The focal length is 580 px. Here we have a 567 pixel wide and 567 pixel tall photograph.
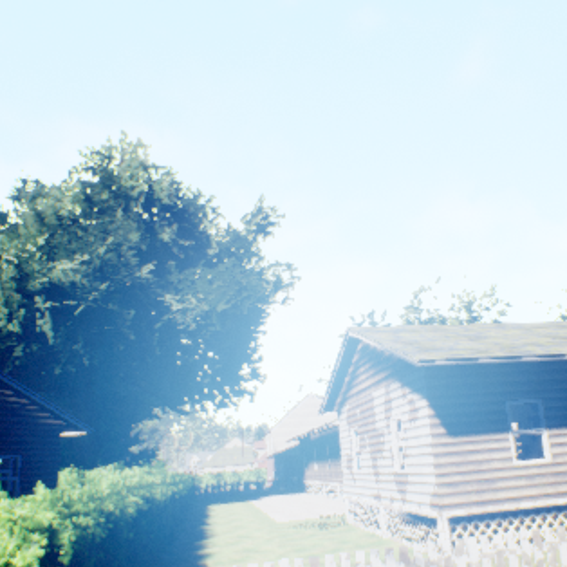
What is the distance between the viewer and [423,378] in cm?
1384

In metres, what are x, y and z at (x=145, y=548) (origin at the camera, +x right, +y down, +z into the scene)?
(-2.86, 5.68, 12.31)

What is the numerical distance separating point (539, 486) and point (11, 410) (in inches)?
705

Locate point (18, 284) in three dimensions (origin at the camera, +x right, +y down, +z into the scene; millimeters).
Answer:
(-16162, 353, 38527)

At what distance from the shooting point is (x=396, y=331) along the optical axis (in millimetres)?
18091

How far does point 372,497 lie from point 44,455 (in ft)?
41.6

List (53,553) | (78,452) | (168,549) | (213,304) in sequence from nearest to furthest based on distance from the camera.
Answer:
(53,553)
(168,549)
(213,304)
(78,452)

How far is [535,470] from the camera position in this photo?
13.3 m

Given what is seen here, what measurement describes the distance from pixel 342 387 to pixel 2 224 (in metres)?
43.2

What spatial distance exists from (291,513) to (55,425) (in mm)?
12332

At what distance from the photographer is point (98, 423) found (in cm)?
4526

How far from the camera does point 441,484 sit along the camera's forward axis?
1299cm

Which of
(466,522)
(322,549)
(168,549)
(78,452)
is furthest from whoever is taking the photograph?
(78,452)

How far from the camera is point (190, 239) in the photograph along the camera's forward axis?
47.2 m

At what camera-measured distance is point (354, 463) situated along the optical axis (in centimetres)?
2077

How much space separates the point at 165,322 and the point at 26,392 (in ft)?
70.4

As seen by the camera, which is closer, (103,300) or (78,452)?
(103,300)

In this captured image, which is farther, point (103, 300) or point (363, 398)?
point (103, 300)

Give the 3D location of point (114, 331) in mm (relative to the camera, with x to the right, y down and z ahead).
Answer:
(-10855, 3431, 39712)

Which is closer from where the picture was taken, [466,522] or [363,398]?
[466,522]

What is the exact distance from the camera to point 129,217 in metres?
50.4

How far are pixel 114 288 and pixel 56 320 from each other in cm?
459

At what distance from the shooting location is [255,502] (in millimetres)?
40604
